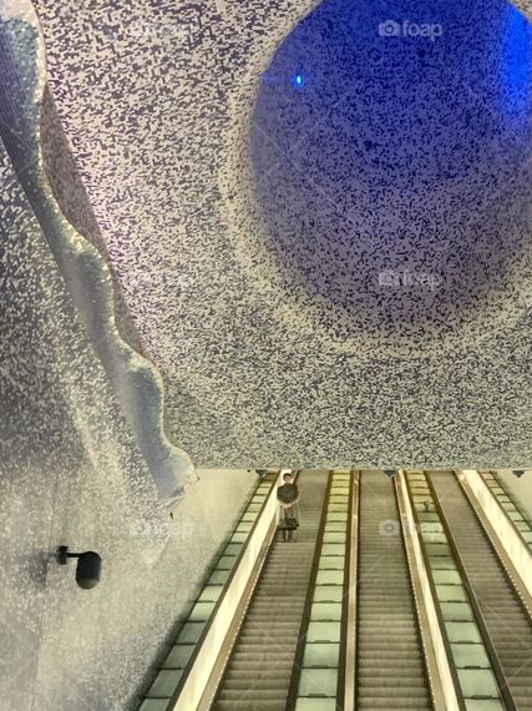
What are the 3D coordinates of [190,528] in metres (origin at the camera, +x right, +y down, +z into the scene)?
(-0.82, 1.89, 10.89)

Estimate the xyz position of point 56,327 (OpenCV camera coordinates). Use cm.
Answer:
(-105, -13, 531)

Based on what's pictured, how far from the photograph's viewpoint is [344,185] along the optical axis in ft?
21.1

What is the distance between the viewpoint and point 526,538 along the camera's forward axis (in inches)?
479

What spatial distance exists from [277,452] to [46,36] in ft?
12.0

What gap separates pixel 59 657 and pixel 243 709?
3.44 m

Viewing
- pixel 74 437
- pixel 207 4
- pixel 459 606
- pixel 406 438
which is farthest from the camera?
pixel 459 606

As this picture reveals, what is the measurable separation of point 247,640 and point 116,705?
325 cm

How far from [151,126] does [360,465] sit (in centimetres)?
331

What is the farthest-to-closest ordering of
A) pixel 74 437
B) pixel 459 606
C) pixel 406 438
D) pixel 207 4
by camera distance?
pixel 459 606
pixel 406 438
pixel 74 437
pixel 207 4

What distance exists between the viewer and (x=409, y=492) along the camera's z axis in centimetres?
1576

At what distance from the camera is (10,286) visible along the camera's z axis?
15.6 feet

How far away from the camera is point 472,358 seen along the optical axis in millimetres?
6284

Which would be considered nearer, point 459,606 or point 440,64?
point 440,64

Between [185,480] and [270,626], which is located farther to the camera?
[270,626]

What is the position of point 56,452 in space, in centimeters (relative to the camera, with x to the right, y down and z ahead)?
(-113, 54, 560)

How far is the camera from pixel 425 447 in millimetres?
7063

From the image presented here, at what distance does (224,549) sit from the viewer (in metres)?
12.5

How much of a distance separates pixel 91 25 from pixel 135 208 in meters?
1.11

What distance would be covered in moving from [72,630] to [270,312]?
89.2 inches

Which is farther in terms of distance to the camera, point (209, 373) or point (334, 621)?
point (334, 621)

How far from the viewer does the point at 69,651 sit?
6002mm

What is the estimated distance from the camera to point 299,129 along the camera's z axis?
6.33 meters
